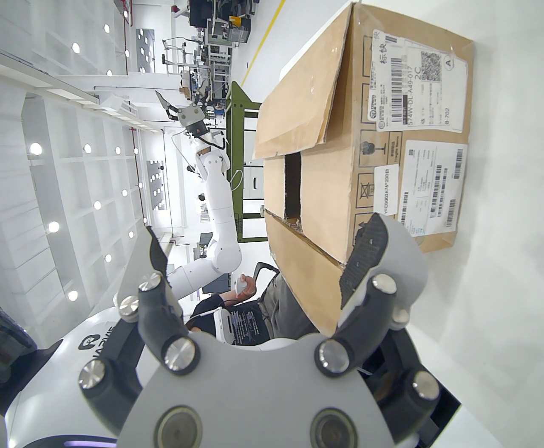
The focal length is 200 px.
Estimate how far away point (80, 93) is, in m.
4.159
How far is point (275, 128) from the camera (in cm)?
32.0
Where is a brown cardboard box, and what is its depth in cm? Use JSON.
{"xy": [314, 130], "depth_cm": 19.9}
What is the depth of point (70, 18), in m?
3.865
